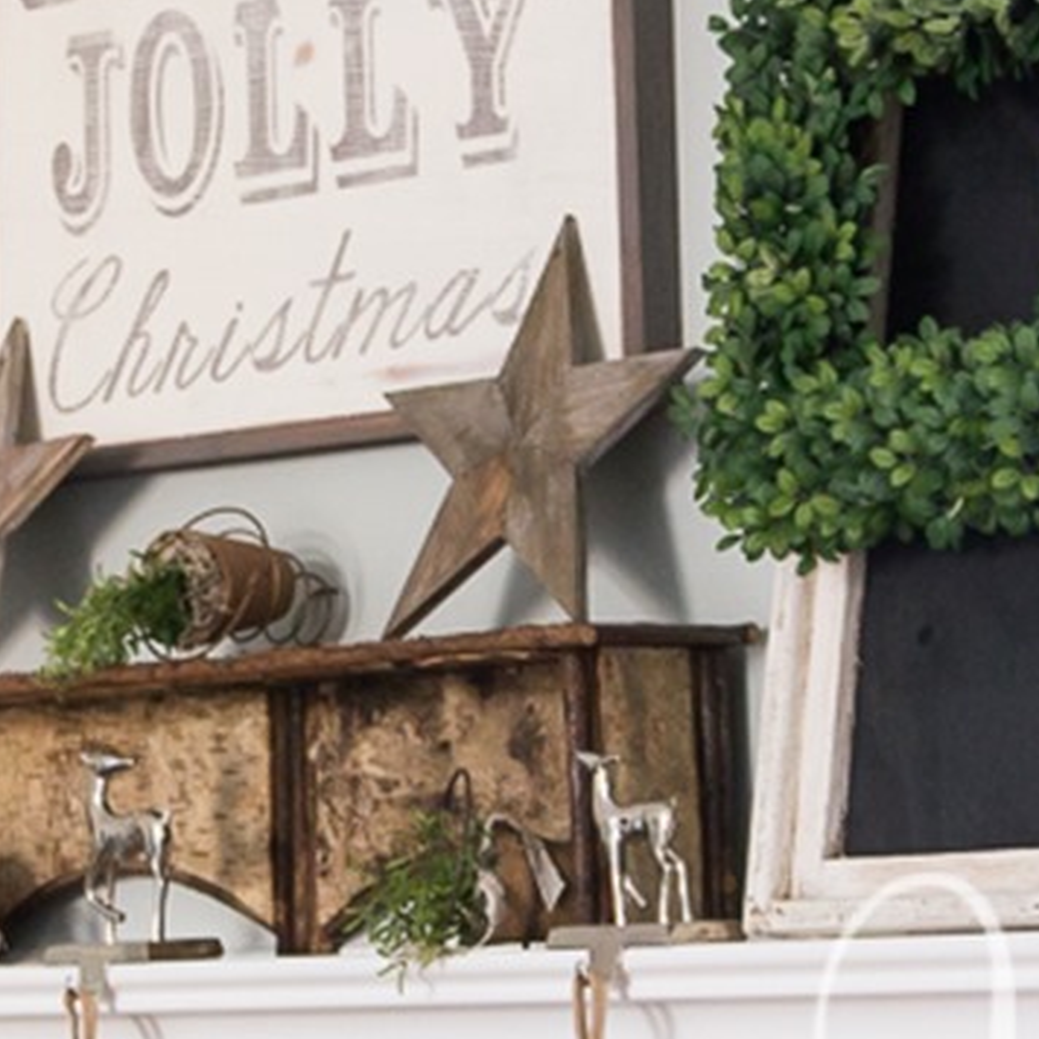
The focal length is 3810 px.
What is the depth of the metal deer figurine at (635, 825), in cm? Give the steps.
Edge pixels: (615, 758), (654, 926)
Physical size: about 9.8 cm
Size in the image = sqrt((654 - 615)^2 + (926 - 758)^2) = 172 px
Distance from the camera = focal length * physical size / size in the image = 3810 * 9.8 / 172 = 217.1 cm
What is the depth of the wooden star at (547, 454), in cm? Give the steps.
Edge pixels: (569, 218), (396, 641)
Physical size: about 27.3 cm
Size in the image = sqrt((569 - 396)^2 + (641 - 218)^2) = 457 px
Distance from the camera = focal length * physical size / size in the image = 3810 * 27.3 / 457 = 227.6 cm
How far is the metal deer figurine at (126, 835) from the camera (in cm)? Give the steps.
Edge pixels: (112, 751), (117, 942)
Physical size: about 11.9 cm
Size in the image = sqrt((117 - 112)^2 + (942 - 751)^2) = 191 px
Distance from the camera = focal length * physical size / size in the image = 3810 * 11.9 / 191 = 237.4 cm
